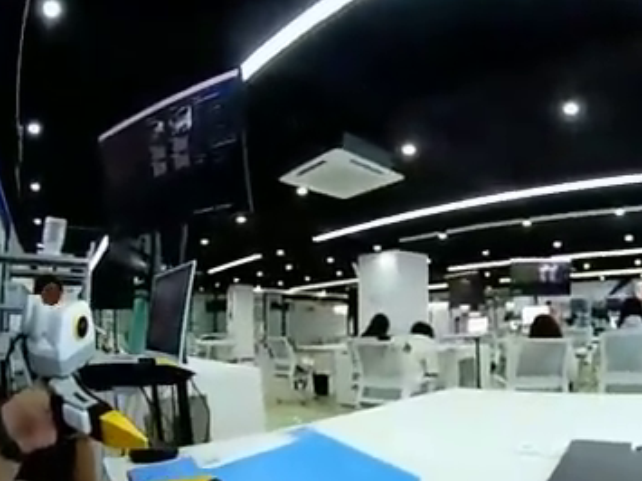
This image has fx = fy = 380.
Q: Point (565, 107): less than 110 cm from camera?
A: No.
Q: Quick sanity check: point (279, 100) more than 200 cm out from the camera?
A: Yes.
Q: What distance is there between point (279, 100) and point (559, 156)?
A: 291 cm.
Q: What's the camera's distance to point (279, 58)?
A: 225 cm.
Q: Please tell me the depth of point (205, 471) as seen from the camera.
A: 41 cm.
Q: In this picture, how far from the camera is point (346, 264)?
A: 599 cm.
